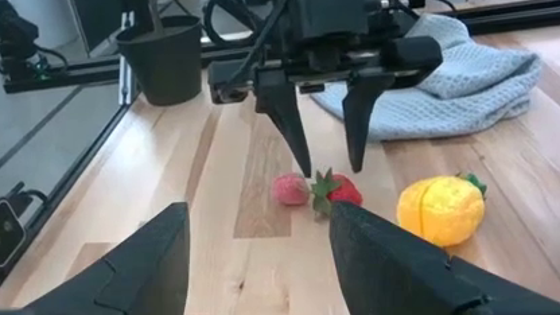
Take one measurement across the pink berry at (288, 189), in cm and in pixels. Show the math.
Physical size ≈ 3.0 cm
Edges: (272, 189), (308, 189)
Size in pixels = 308 - 272 = 36 px
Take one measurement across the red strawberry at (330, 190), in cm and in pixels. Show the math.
Physical size ≈ 3.1 cm
Edges: (315, 195), (353, 183)
Size in pixels = sqrt((353 - 315)^2 + (195 - 183)^2) = 40 px
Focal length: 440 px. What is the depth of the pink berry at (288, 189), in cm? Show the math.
Distance = focal length * physical size / size in pixels = 440 * 3.0 / 36 = 36.7 cm
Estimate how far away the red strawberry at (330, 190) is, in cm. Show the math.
Distance = focal length * physical size / size in pixels = 440 * 3.1 / 40 = 34.1 cm
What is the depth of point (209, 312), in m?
0.292
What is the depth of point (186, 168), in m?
0.455
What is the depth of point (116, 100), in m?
0.673
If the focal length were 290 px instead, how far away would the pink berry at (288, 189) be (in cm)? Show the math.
Distance = focal length * physical size / size in pixels = 290 * 3.0 / 36 = 24.2 cm
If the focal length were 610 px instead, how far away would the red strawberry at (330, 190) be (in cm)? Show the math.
Distance = focal length * physical size / size in pixels = 610 * 3.1 / 40 = 47.3 cm
